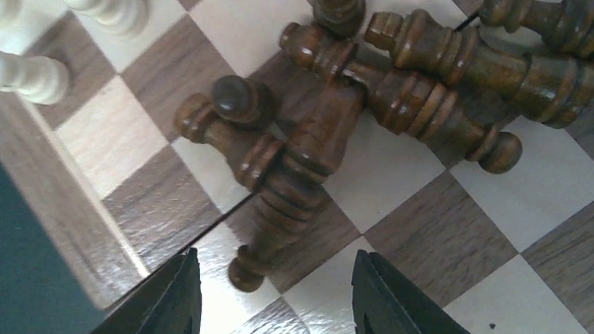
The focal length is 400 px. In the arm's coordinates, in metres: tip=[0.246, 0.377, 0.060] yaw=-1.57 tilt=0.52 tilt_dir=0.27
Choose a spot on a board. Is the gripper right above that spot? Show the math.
Board: pixel (123, 194)
Where the gripper would land: (286, 255)
Error right in the picture ≈ -0.054 m
Error up in the picture ≈ 0.017 m
Picture right, in the arm's axes = (cos(yaw), sin(yaw)) = (cos(-1.57), sin(-1.57)) = (0.001, -1.000)
Picture up, in the arm's axes = (-sin(yaw), cos(yaw)) = (1.000, 0.001)
Move = error right × picture right + error up × picture up = -0.054 × (0.001, -1.000) + 0.017 × (1.000, 0.001) = (0.017, 0.054) m
Goal = tip + move = (0.246, 0.377) + (0.017, 0.054) = (0.263, 0.431) m
Length of the move = √(0.017² + 0.054²) = 0.057 m
Lined up (within 0.02 m)? 0.057 ≥ 0.02, so no
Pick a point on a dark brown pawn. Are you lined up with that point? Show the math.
Dark brown pawn: pixel (340, 4)
Where the gripper would land: (286, 255)
Error right in the picture ≈ 0.016 m
Error up in the picture ≈ 0.067 m
Picture right, in the arm's axes = (cos(yaw), sin(yaw)) = (cos(-1.57), sin(-1.57)) = (0.001, -1.000)
Picture up, in the arm's axes = (-sin(yaw), cos(yaw)) = (1.000, 0.001)
Move = error right × picture right + error up × picture up = 0.016 × (0.001, -1.000) + 0.067 × (1.000, 0.001) = (0.067, -0.016) m
Goal = tip + move = (0.246, 0.377) + (0.067, -0.016) = (0.313, 0.361) m
Length of the move = √(0.067² + (-0.016)²) = 0.069 m
Lined up (within 0.02 m)? 0.069 ≥ 0.02, so no
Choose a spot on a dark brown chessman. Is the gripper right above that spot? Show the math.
Dark brown chessman: pixel (564, 23)
Where the gripper would land: (286, 255)
Error right in the picture ≈ 0.070 m
Error up in the picture ≈ 0.061 m
Picture right, in the arm's axes = (cos(yaw), sin(yaw)) = (cos(-1.57), sin(-1.57)) = (0.001, -1.000)
Picture up, in the arm's axes = (-sin(yaw), cos(yaw)) = (1.000, 0.001)
Move = error right × picture right + error up × picture up = 0.070 × (0.001, -1.000) + 0.061 × (1.000, 0.001) = (0.061, -0.070) m
Goal = tip + move = (0.246, 0.377) + (0.061, -0.070) = (0.307, 0.307) m
Length of the move = √(0.061² + (-0.070)²) = 0.093 m
Lined up (within 0.02 m)? 0.093 ≥ 0.02, so no
